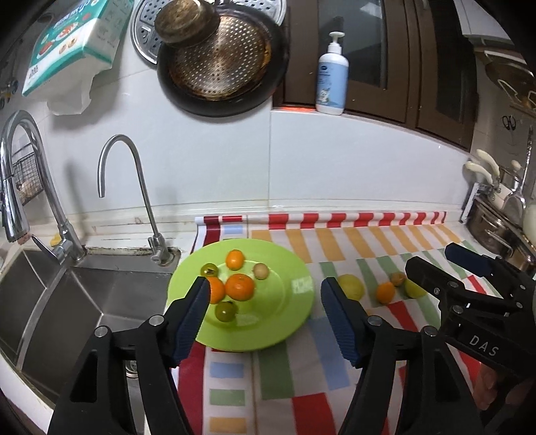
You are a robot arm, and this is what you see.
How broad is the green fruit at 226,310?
Around 2.9 centimetres
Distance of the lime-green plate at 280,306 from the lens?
Around 27.9 centimetres
